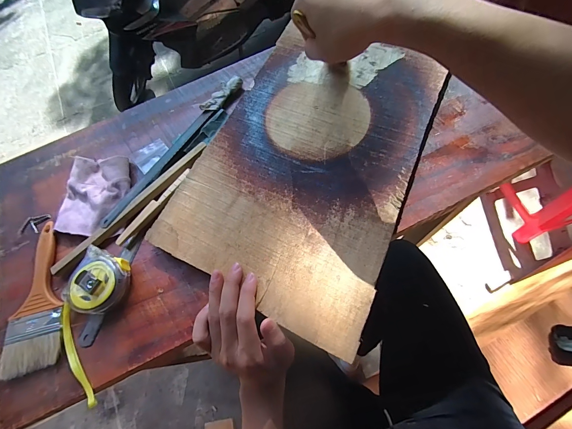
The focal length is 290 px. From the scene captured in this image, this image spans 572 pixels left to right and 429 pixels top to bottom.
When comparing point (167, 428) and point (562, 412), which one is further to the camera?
point (167, 428)

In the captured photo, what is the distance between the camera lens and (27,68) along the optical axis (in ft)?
6.349

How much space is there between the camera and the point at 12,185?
0.446 metres

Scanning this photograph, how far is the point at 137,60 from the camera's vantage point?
4.844 feet

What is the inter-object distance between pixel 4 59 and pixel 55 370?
2672mm

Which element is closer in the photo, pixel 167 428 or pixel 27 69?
pixel 167 428

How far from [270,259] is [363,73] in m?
0.317

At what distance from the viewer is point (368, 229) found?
0.334m

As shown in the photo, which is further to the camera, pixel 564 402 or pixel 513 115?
pixel 564 402

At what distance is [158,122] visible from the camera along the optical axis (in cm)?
47.0

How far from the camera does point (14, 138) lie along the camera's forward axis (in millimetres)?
1701

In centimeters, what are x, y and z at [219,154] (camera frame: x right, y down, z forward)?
(-9.4, -8.5, 40.3)

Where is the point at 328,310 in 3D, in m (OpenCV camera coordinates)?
(0.045, 0.102, 0.304)

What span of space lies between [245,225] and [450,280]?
1.088 meters

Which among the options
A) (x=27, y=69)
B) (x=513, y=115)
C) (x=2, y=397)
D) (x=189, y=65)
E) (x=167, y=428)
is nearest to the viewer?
(x=513, y=115)

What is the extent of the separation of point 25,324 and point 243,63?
1.622 feet

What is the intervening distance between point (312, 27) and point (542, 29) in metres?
0.188

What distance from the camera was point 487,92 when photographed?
248 mm

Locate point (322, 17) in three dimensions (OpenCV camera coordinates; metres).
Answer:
(0.035, -0.190, 0.275)

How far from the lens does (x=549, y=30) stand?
204mm

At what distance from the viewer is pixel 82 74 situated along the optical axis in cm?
186.4

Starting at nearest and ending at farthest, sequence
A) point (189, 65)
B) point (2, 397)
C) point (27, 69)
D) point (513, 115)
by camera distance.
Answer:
point (513, 115) < point (2, 397) < point (189, 65) < point (27, 69)

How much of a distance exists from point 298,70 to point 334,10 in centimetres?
19.7
